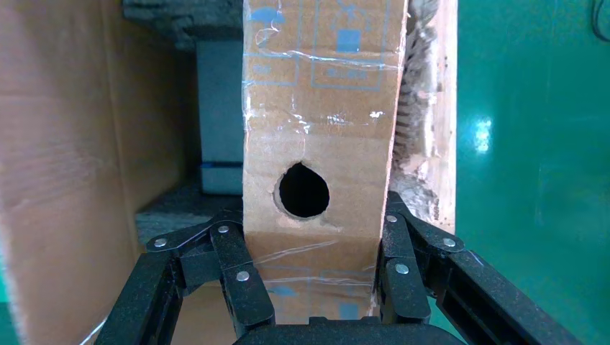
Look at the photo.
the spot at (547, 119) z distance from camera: 36.1 cm
